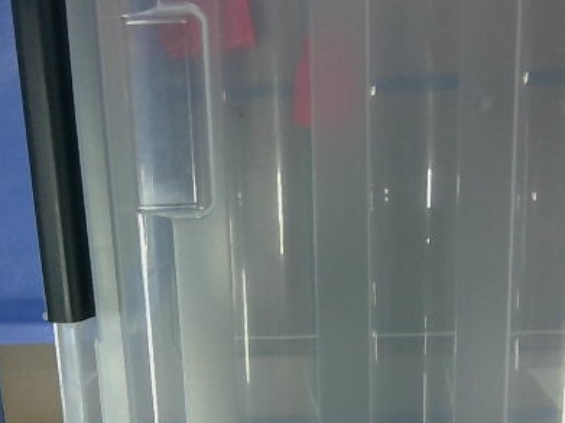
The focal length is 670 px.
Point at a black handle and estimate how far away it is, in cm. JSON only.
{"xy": [48, 140], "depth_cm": 25.4}
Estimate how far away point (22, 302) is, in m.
0.447
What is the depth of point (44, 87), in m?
0.250
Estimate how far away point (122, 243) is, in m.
0.273
